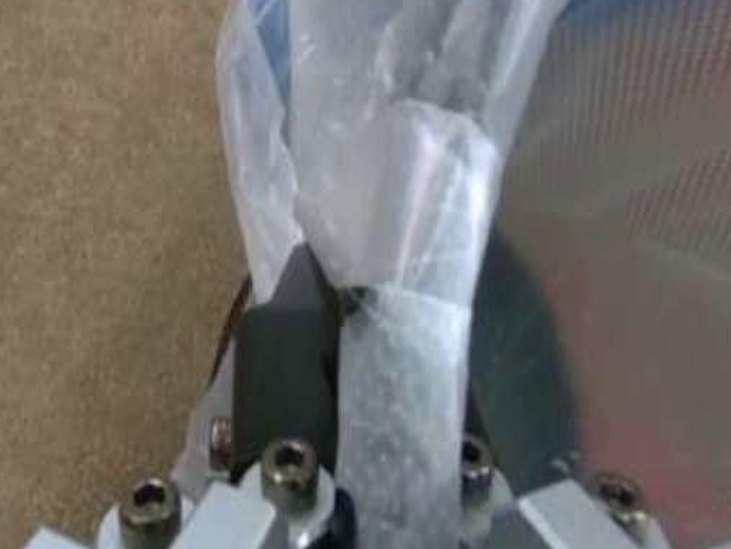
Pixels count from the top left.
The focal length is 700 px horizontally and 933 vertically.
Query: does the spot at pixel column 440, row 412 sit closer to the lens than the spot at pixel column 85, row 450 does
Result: yes
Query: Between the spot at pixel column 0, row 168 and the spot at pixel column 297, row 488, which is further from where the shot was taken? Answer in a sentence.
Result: Of the spot at pixel column 297, row 488 and the spot at pixel column 0, row 168, the one sitting further away is the spot at pixel column 0, row 168.
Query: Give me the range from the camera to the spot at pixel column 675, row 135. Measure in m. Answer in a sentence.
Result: The depth of the spot at pixel column 675, row 135 is 0.239m.
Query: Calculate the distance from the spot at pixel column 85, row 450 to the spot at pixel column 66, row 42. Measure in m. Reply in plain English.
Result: Straight-line distance, the spot at pixel column 85, row 450 to the spot at pixel column 66, row 42: 0.188m.
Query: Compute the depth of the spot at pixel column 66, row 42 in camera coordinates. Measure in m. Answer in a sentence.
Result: Looking through the camera, the spot at pixel column 66, row 42 is about 0.411m away.
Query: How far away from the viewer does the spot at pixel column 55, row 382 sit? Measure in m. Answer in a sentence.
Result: From the lens, the spot at pixel column 55, row 382 is about 0.382m away.
